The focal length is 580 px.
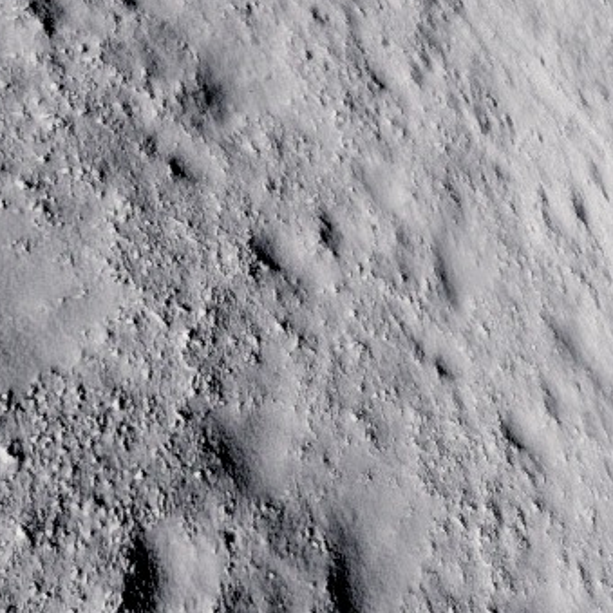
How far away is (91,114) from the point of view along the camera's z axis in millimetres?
6255

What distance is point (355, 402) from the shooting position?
6820 mm

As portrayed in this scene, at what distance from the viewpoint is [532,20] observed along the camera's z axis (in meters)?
12.2

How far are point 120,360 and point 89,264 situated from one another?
3.14 ft

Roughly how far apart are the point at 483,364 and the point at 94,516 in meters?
5.05

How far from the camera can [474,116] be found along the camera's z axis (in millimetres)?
9970

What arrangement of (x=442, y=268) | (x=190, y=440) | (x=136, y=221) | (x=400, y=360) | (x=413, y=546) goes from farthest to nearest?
(x=442, y=268), (x=400, y=360), (x=413, y=546), (x=136, y=221), (x=190, y=440)

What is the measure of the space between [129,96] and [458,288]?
5.01 metres

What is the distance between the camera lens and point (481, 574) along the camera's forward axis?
6944mm

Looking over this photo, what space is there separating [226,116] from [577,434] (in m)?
6.68

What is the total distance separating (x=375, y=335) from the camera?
7.29m

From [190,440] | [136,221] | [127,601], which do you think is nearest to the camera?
[127,601]

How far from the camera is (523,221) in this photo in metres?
9.59

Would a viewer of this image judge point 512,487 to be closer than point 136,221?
No

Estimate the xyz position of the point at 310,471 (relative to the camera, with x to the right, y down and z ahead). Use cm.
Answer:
(8, 161, 628)

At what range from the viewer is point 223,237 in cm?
661

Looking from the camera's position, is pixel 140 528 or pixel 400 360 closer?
pixel 140 528

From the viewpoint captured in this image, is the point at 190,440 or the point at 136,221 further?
the point at 136,221

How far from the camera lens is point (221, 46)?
7532 millimetres

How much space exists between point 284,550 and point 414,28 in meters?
8.81

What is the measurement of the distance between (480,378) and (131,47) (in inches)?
241

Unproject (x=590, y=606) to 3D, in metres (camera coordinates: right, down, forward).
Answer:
(3.58, 3.69, 7.53)

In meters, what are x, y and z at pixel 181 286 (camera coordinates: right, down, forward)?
(-1.24, -0.25, 6.18)
